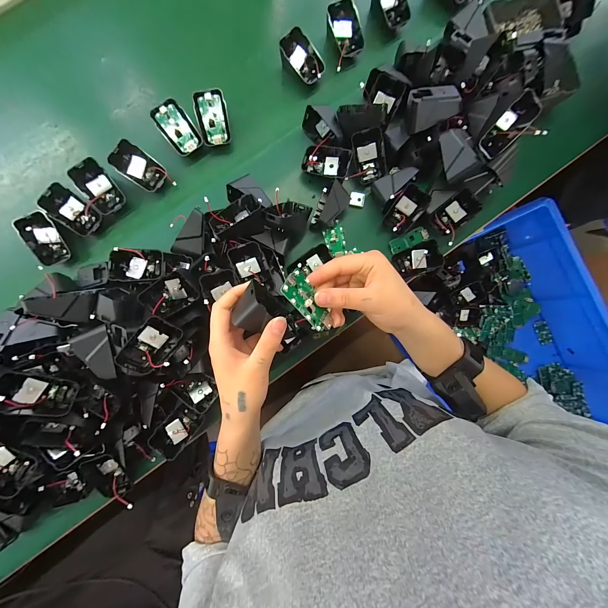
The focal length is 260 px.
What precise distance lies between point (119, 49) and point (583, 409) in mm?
1298

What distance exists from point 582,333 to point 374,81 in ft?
2.32

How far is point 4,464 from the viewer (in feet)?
0.95

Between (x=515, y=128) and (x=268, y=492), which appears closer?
(x=268, y=492)

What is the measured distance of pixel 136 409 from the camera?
0.36 metres

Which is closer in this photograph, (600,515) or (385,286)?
(600,515)

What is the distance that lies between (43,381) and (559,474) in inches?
19.73

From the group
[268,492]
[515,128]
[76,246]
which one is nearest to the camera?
[268,492]

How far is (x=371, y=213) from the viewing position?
1.358ft

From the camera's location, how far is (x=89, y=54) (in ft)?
1.53

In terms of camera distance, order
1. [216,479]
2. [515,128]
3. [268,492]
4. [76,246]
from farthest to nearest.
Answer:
1. [76,246]
2. [515,128]
3. [216,479]
4. [268,492]

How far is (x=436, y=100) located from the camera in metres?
0.34

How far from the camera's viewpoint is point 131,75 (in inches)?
20.33

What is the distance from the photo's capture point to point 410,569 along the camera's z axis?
0.15 m

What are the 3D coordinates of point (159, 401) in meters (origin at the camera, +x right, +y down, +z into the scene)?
(-0.205, 0.138, 0.373)

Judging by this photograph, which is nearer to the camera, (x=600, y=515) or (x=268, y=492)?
(x=600, y=515)

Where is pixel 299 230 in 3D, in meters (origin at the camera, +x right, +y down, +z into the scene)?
(-0.007, -0.109, 0.388)

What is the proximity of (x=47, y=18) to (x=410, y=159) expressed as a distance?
61.8 cm

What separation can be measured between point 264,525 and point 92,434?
0.889 feet

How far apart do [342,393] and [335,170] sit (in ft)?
1.09

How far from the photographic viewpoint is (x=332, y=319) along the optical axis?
26.2 cm

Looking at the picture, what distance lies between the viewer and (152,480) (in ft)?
1.62

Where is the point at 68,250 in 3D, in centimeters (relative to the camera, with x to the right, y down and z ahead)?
(-34.0, -7.8, 37.9)
